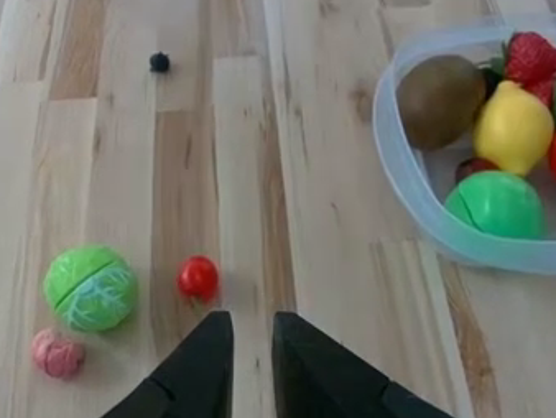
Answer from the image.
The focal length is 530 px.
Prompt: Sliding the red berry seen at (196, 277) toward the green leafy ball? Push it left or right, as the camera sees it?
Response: Left

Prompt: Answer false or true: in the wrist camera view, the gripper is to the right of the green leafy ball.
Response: True

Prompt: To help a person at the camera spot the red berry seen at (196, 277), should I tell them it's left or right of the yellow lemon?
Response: Left

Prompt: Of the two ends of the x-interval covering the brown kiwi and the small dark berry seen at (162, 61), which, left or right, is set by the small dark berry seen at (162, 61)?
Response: Left

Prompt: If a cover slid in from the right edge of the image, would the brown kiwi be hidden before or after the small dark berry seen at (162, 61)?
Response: Before

